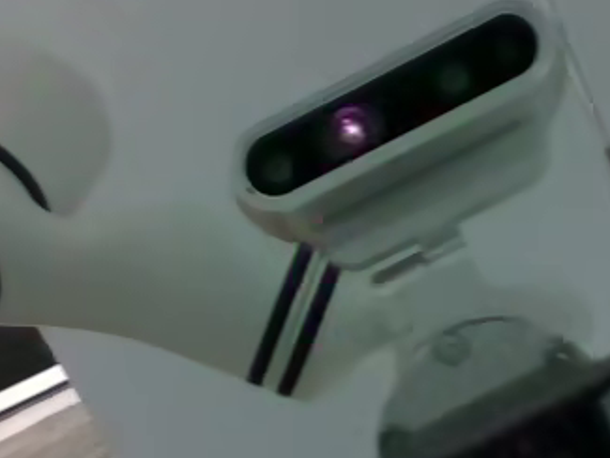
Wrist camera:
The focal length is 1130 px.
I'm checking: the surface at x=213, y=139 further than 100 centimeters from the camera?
No
